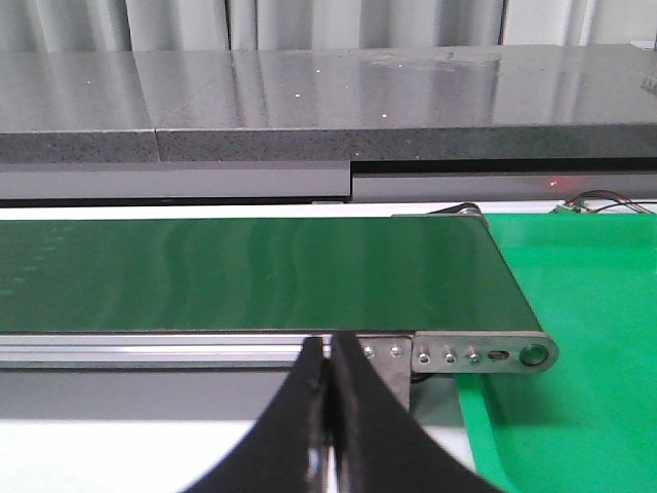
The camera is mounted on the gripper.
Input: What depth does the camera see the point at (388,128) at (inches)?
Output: 22.1 in or so.
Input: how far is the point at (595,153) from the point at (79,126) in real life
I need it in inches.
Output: I'd say 23.0 in.
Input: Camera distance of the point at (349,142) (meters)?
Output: Roughly 0.569 m.
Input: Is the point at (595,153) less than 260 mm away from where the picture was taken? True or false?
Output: false
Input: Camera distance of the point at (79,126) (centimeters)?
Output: Roughly 58.0 cm.
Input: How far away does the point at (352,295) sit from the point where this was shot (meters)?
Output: Close to 0.326 m.
